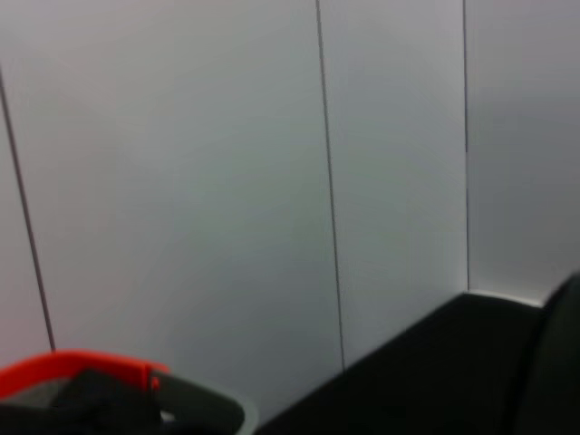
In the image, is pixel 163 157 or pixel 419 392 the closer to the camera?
pixel 163 157

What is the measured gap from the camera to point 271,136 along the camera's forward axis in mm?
656

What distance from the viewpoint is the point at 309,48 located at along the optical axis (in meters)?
0.694

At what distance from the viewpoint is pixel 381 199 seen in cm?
82.2

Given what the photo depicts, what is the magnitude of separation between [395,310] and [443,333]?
9.7 centimetres

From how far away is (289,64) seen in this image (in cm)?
67.1

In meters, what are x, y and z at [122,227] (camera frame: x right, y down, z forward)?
(-0.154, 0.008, 0.531)

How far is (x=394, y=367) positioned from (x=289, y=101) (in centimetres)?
41.6

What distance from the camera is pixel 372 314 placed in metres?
0.836

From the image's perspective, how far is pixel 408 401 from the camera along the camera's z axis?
0.722 meters

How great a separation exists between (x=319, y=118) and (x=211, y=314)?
0.287 metres

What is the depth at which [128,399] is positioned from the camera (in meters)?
0.457

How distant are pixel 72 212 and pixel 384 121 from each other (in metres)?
0.483

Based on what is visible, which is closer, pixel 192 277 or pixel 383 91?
pixel 192 277

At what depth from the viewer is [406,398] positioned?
28.82 inches

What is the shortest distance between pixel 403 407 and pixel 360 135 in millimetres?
367

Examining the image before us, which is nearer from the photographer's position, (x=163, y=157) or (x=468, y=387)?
(x=163, y=157)

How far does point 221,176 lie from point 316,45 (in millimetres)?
227

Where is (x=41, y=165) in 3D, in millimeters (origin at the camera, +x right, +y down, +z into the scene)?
(-208, -47, 477)

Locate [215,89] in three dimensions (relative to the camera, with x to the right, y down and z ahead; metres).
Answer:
(-0.074, -0.141, 0.594)

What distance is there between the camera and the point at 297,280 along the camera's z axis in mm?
709
